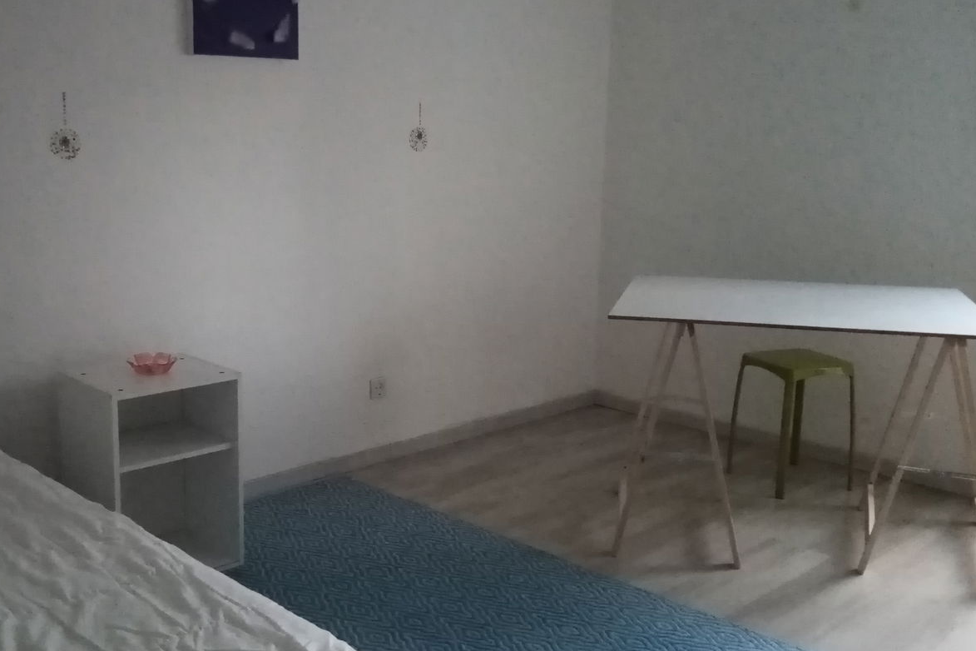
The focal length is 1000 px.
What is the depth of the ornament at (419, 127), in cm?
373.6
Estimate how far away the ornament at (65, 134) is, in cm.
285.1
